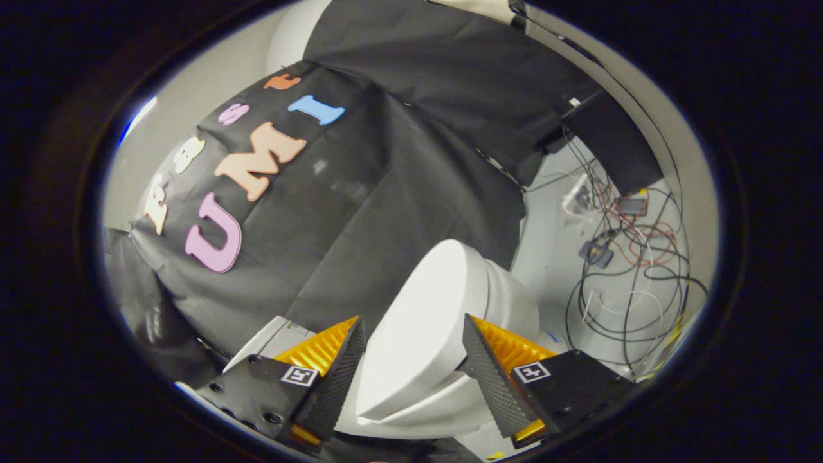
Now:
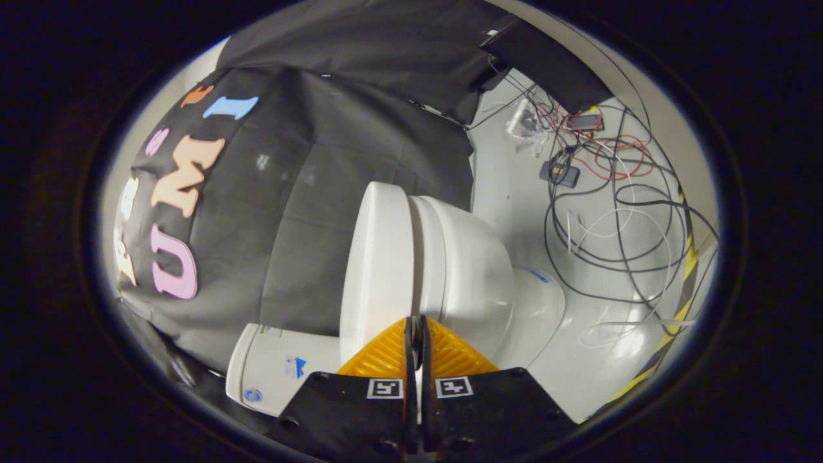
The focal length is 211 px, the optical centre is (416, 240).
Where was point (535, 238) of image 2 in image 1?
[560, 306]
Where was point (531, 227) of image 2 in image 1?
[558, 297]
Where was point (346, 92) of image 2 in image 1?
[427, 132]
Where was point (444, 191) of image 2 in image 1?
[492, 249]
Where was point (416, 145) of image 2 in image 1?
[478, 199]
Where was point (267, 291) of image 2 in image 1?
[303, 292]
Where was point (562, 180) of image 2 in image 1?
[597, 260]
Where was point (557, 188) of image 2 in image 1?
[590, 267]
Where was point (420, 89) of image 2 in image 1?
[489, 140]
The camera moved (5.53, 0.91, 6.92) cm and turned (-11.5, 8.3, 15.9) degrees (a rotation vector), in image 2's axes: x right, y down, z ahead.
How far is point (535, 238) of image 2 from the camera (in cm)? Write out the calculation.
In image 1: (560, 306)
Lens distortion: too large to triangulate
Depth: about 46.0 cm
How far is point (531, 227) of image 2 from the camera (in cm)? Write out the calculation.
In image 1: (558, 297)
Lens distortion: too large to triangulate
Depth: about 48.2 cm
